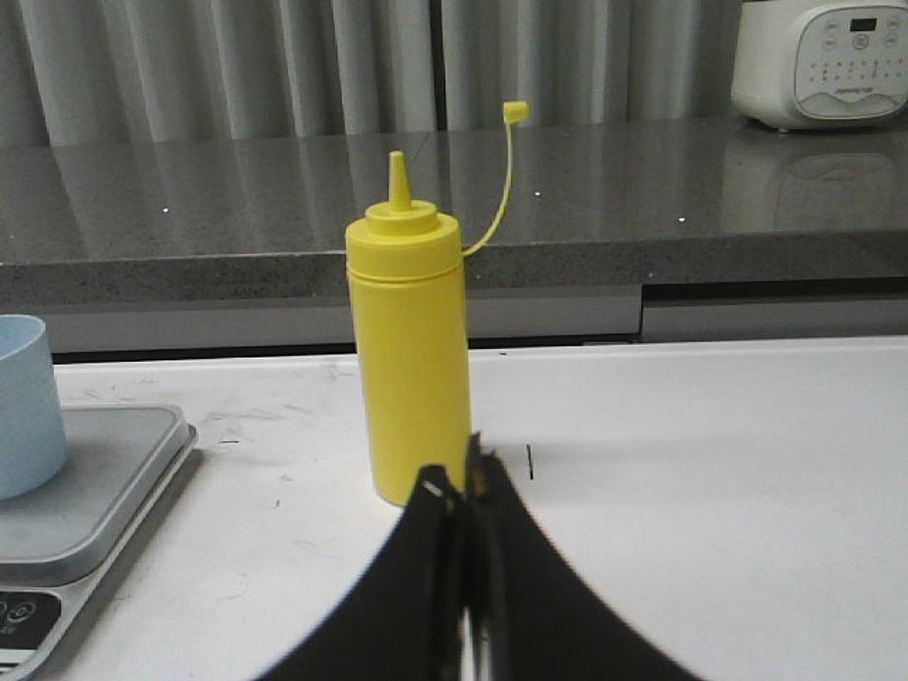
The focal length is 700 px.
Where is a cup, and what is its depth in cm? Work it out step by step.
Position in the image: (33, 440)
Opposite edges: (33, 317), (33, 488)
Apparent size = 488 - 317 = 171 px
True size ≈ 9.4 cm
Distance = focal length × true size / apparent size = 700 × 9.4 / 171 = 38.5 cm
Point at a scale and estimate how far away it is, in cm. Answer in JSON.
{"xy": [74, 532], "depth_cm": 35.5}
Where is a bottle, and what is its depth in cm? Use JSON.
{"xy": [405, 254], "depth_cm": 34.9}
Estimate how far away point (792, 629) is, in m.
0.320
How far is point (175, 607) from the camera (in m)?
0.353
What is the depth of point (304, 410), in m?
0.525
